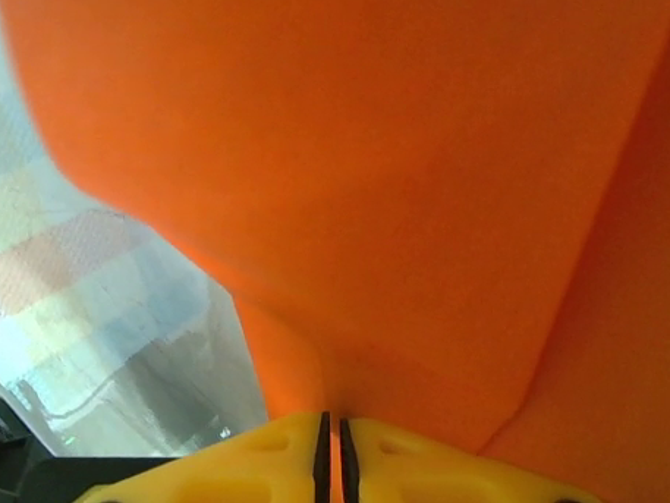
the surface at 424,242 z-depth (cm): 6.6
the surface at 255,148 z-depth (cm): 8.0
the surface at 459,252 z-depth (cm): 6.3
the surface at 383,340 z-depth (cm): 7.9
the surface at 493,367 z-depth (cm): 6.7
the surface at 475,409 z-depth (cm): 7.3
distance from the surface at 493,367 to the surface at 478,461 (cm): 1.4
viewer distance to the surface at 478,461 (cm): 7.2
